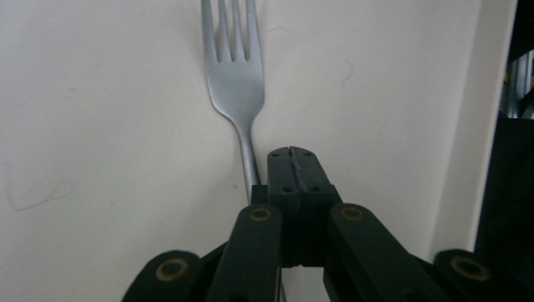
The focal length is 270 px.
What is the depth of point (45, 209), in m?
0.097
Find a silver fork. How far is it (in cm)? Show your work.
Location: (234, 72)
Edges: (211, 101), (264, 96)
Span in pixels = √((264 − 211)² + (101 − 96)²) = 53 px
Actual span ≈ 2.3 cm
Distance from the camera = focal length × actual span / span in pixels = 270 × 2.3 / 53 = 11.7 cm
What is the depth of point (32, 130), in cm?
10.2
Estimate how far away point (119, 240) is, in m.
0.099
